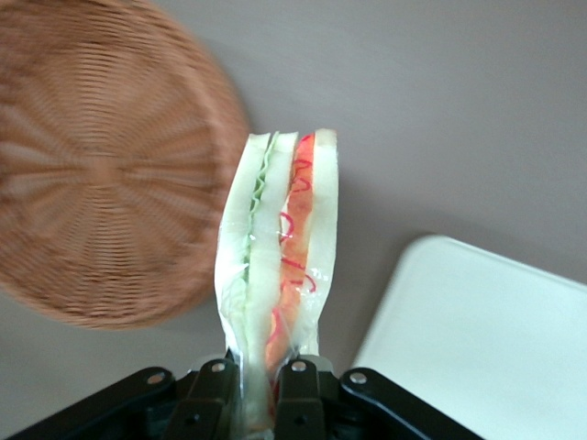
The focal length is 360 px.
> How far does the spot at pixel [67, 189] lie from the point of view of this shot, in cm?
The camera is 34.3 centimeters from the spot at pixel [67, 189].
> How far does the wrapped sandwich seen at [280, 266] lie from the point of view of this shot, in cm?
The camera is 13.5 centimeters from the wrapped sandwich seen at [280, 266].
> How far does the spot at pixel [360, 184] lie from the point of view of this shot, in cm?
The camera is 33.2 centimeters from the spot at pixel [360, 184].
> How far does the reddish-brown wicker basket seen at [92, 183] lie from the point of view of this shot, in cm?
The camera is 34.0 centimeters from the reddish-brown wicker basket seen at [92, 183].
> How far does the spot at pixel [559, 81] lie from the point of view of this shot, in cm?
The camera is 29.6 centimeters from the spot at pixel [559, 81].
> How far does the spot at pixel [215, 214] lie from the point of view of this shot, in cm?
The camera is 33.5 centimeters from the spot at pixel [215, 214].
